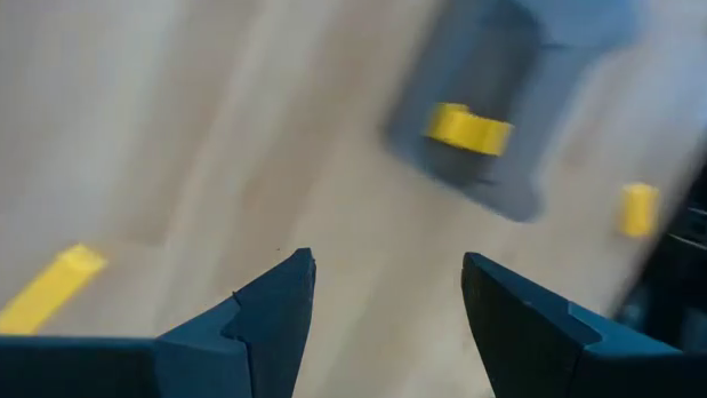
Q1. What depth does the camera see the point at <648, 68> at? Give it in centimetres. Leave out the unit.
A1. 42.5

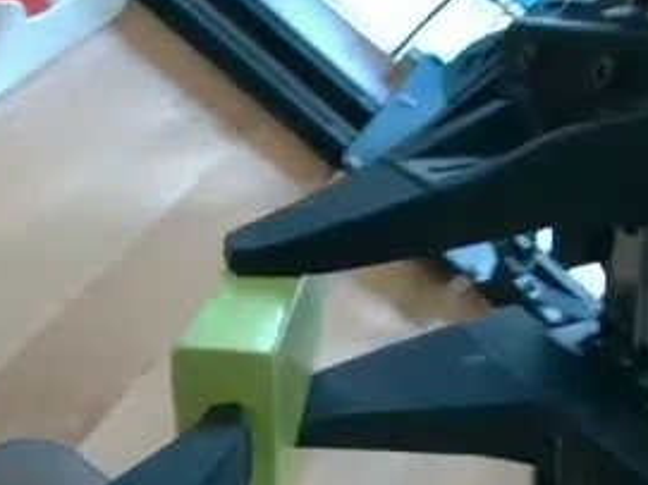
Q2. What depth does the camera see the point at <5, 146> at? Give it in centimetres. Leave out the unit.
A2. 40.8

